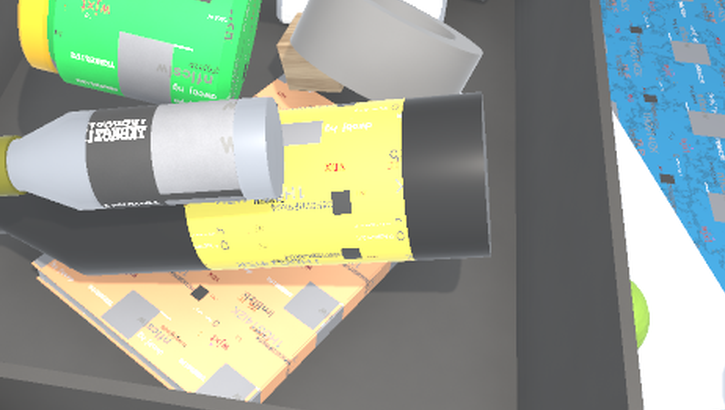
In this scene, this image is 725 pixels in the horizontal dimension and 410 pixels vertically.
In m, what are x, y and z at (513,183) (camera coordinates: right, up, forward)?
(0.110, 0.016, 0.623)

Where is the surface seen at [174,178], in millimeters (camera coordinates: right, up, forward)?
(-87, 12, 391)

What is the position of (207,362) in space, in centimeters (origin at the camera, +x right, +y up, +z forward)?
(-8.9, -9.1, 48.2)

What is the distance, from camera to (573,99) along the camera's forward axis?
48.9cm

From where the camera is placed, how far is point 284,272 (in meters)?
0.529

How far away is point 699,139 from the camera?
81.97 inches

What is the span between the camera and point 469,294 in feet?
1.818

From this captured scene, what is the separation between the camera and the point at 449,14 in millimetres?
744

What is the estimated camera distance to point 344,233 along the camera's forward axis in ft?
1.423

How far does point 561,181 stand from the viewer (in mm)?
487

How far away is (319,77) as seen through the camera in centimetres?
61.9

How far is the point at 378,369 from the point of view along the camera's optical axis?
0.511 meters
